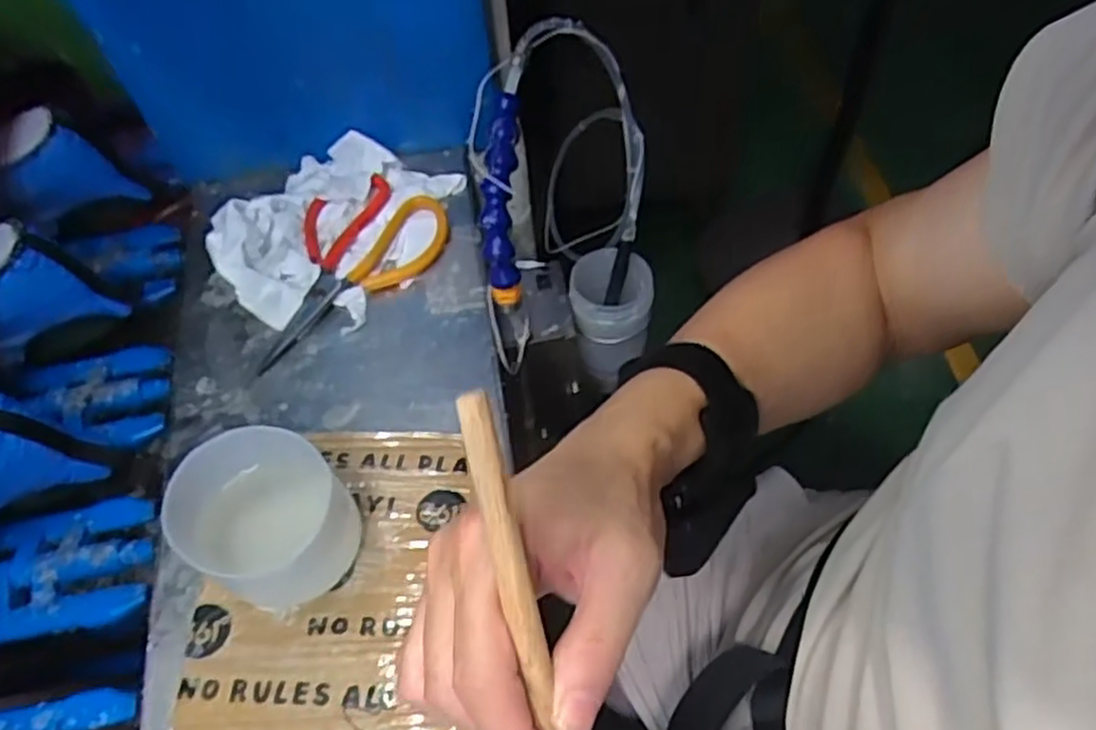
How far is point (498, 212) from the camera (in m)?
0.54
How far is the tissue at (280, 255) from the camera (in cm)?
60.4
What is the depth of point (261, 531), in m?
0.41
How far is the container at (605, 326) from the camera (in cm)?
69.3
